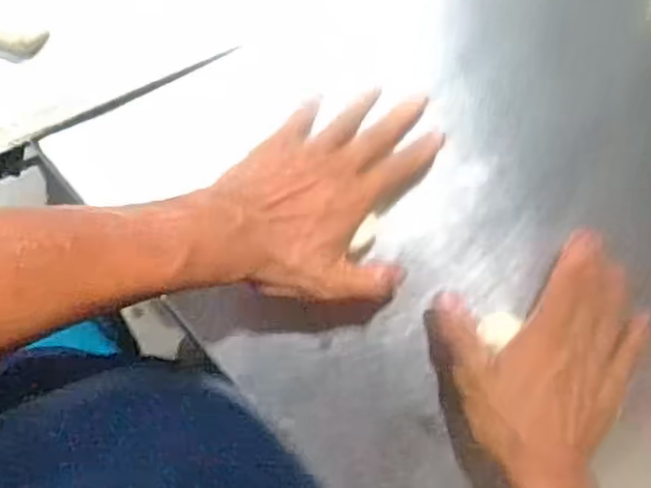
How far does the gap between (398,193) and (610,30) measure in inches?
8.57

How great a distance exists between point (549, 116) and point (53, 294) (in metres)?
0.373

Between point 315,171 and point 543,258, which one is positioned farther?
point 543,258

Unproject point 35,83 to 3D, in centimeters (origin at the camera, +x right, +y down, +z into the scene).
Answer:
(-19.3, -10.7, 44.8)

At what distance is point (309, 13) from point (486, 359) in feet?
0.886

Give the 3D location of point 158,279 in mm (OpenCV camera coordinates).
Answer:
(-85, 18, 350)

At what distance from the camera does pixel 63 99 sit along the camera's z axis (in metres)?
0.453

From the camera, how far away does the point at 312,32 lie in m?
0.491

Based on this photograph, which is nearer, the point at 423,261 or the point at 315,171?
the point at 315,171

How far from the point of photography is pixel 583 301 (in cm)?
46.7

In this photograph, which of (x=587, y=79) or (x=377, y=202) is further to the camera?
(x=587, y=79)

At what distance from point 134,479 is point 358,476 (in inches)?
7.76

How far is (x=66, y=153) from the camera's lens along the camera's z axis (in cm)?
47.2

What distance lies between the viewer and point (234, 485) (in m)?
0.362

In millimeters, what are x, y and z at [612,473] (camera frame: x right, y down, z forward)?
(221, 175, 547)

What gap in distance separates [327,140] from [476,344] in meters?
0.164

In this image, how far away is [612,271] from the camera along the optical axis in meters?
0.485

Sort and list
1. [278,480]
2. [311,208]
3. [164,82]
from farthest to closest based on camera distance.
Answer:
[164,82], [311,208], [278,480]

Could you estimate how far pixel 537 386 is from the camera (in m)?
0.446

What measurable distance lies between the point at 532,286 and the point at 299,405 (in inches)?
7.25

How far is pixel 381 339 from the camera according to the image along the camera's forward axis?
493 millimetres

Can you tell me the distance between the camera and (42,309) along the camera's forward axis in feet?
0.981

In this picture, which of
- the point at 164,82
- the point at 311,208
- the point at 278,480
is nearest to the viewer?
the point at 278,480
